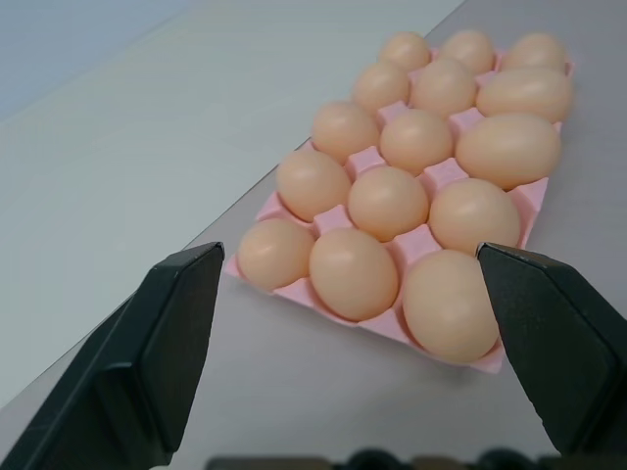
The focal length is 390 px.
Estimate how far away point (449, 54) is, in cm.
26.5
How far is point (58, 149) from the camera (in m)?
0.402
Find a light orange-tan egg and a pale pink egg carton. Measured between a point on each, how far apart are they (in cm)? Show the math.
Light orange-tan egg: at (473, 212), depth: about 17.2 cm
Pale pink egg carton: at (414, 244), depth: about 18.2 cm
Gap across the image: about 2.8 cm
Depth gap = 18.2 - 17.2 = 1.0 cm
Straight-line distance = sqrt(gap across the image^2 + depth gap^2) = sqrt(2.8^2 + 1.0^2) = 3.0 cm
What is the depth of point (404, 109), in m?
0.244
